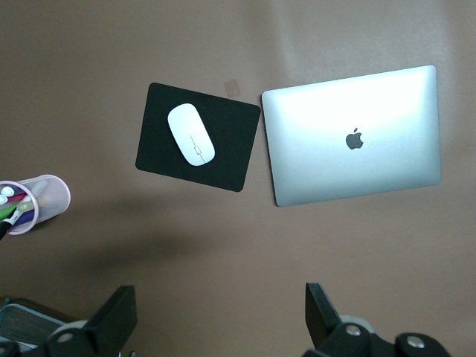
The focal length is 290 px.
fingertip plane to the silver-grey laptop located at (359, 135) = 36 centimeters
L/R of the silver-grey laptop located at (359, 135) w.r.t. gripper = Right
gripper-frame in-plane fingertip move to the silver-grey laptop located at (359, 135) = Right: 22 centimeters, up: 11 centimeters
